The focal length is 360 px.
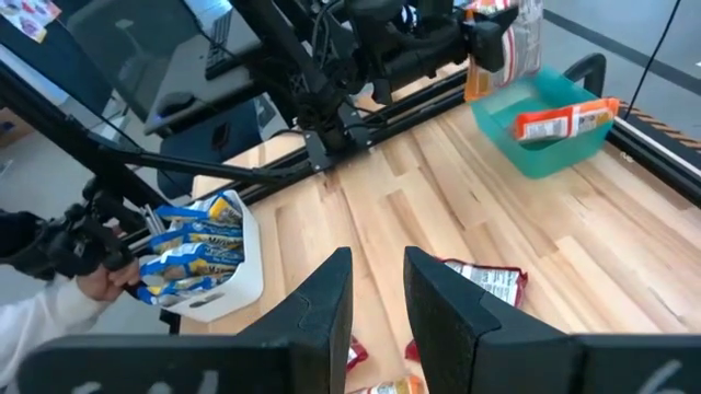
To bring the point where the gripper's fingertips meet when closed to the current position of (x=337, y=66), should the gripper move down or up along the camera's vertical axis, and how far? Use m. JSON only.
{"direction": "up", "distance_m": 0.204}

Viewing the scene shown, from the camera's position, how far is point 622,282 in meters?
0.392

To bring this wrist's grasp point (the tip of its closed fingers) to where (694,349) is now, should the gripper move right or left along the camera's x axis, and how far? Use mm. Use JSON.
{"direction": "right", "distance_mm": 24}

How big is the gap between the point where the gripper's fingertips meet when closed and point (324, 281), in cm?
3.3

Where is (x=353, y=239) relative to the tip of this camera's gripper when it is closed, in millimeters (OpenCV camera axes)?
(0, 44, 457)

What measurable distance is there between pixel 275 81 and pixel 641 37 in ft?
6.286

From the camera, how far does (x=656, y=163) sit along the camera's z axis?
44.5 centimetres

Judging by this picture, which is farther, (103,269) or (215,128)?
(215,128)

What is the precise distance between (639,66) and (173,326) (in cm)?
214.4

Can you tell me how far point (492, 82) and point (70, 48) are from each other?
4.293 m

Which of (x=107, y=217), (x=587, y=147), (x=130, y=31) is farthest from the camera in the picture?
(x=130, y=31)

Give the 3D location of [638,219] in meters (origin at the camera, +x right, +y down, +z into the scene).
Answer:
(0.354, 0.024, 0.428)

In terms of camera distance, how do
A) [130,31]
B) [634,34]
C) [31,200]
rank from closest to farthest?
[130,31], [634,34], [31,200]

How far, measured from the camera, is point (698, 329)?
0.345 metres

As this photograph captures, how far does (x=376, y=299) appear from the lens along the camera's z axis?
0.488m

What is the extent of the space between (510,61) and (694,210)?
275 millimetres

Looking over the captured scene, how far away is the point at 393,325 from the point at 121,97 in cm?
153.2

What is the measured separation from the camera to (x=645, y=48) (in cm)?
170.5

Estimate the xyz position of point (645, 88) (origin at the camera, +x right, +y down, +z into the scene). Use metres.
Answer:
(1.332, -0.498, 1.568)

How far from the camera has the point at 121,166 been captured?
587 mm

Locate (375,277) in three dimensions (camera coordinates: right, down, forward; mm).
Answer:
(41, 111, 509)

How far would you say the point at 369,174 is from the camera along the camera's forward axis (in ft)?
2.114

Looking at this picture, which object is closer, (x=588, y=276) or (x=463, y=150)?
(x=588, y=276)

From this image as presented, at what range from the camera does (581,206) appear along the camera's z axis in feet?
1.521

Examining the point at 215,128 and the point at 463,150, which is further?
the point at 215,128

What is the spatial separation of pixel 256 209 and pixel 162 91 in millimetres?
666

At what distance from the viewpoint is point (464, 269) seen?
0.440 metres
